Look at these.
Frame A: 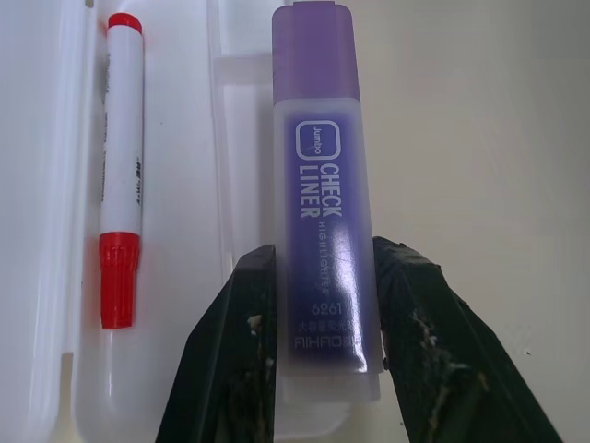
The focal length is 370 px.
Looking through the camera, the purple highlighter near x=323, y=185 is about 0.093 meters away.
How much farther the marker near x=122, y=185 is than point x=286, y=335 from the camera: 0.059 meters.
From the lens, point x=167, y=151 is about 0.152 meters away.
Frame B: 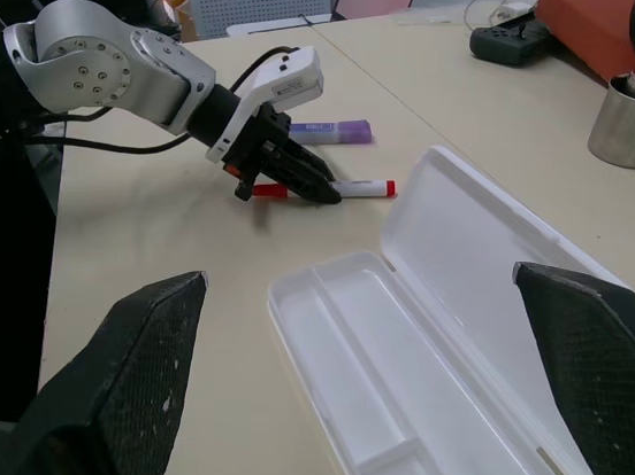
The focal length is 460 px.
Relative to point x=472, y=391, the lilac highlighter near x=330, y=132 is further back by 0.224 meters.
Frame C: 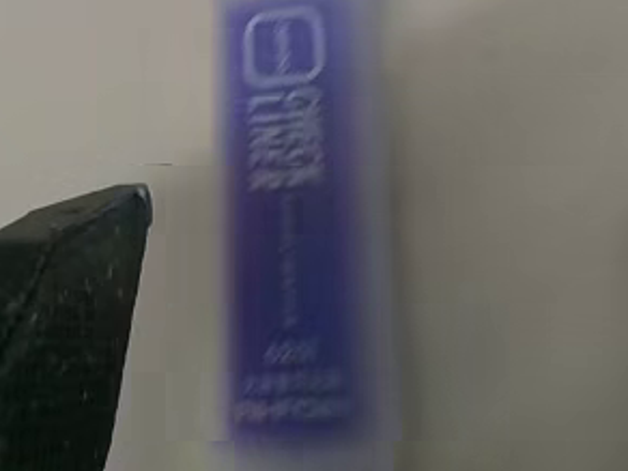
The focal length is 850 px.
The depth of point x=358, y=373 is 0.117 meters.
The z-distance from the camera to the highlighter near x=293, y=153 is 0.129 meters.
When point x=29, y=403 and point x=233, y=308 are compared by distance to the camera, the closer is point x=29, y=403.
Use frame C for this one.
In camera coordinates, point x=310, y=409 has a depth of 0.116 meters.
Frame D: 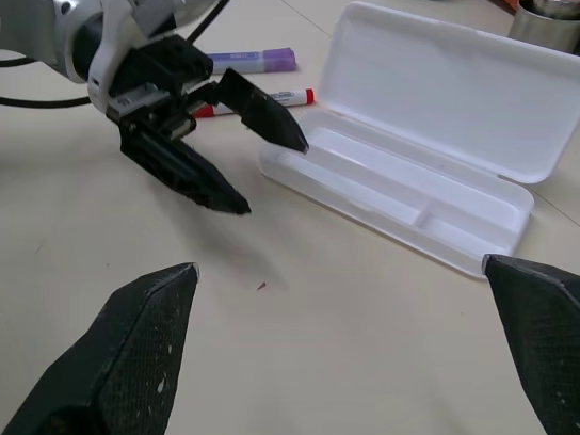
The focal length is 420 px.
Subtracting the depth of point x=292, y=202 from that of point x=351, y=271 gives -0.047 meters.
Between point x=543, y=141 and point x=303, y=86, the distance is 0.241 meters.
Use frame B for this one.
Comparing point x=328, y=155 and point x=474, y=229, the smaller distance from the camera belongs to point x=474, y=229.
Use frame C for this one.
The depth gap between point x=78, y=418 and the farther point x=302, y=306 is 0.039 meters.
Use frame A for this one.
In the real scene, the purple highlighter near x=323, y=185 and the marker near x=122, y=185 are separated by 0.087 meters, point to point.
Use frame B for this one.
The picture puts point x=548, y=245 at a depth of 0.217 meters.
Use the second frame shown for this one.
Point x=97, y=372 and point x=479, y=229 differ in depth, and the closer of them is point x=97, y=372.
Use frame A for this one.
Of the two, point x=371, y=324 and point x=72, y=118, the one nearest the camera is point x=371, y=324.
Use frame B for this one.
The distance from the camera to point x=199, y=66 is 0.350 meters.
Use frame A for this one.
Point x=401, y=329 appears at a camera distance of 0.073 meters.
